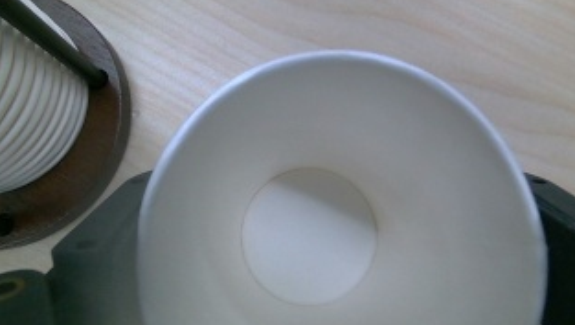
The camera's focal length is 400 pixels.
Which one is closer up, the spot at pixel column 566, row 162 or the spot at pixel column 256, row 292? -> The spot at pixel column 256, row 292
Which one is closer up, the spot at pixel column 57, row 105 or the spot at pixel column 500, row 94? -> The spot at pixel column 57, row 105
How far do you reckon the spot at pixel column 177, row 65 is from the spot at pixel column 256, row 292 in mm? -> 99 mm
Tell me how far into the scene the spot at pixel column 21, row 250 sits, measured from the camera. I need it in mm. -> 157 mm
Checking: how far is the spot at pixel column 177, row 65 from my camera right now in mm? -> 170 mm
